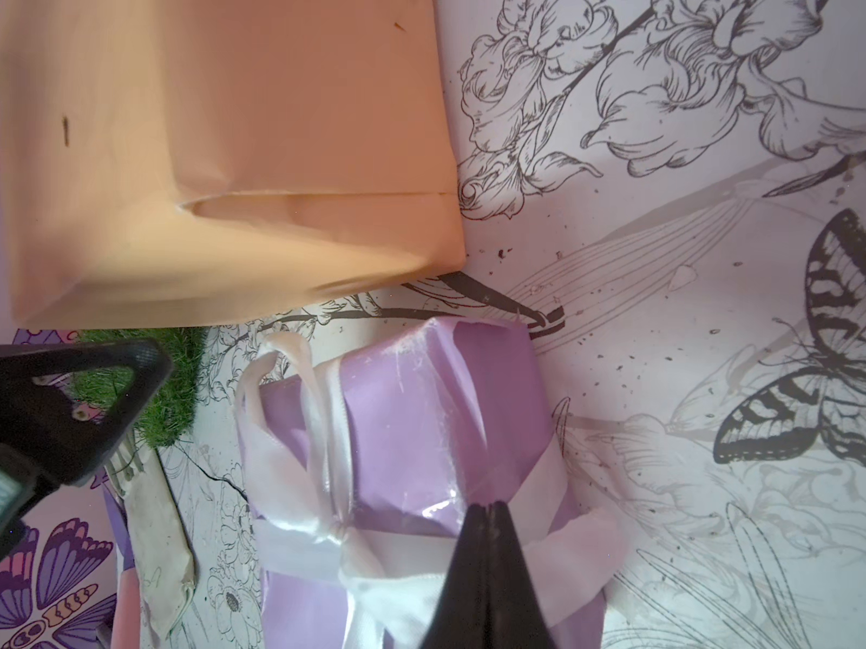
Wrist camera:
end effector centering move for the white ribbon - left: 3 cm; down: 3 cm
